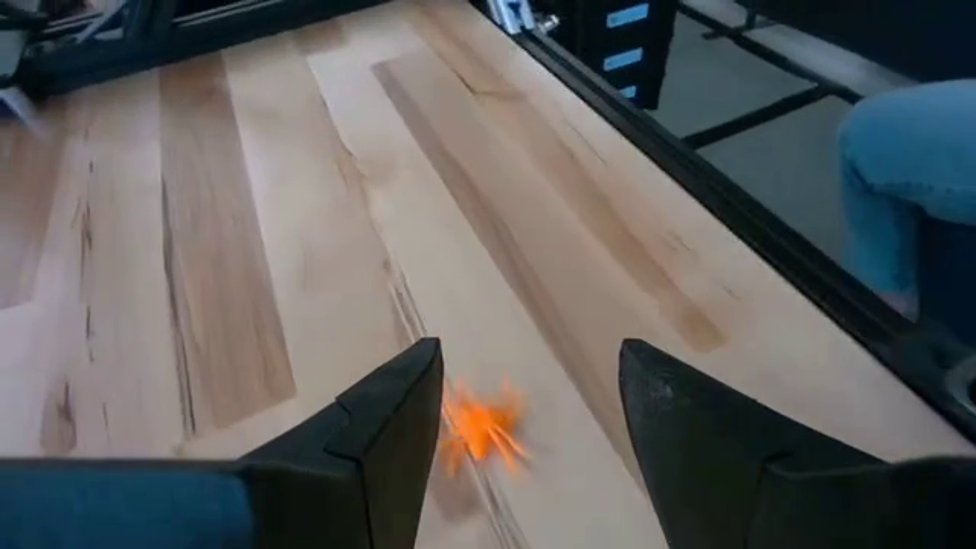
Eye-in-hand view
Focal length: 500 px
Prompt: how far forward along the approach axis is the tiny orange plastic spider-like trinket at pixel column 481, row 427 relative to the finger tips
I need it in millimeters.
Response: Approx. 40 millimeters.

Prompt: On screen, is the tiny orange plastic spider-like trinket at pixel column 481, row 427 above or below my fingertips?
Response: Below.

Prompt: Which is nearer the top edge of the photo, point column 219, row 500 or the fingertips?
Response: The fingertips.

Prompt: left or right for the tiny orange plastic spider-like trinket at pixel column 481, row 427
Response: Left.

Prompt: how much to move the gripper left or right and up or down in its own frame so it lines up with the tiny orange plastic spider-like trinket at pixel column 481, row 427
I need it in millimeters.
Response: 14 millimeters to the left, 47 millimeters down.

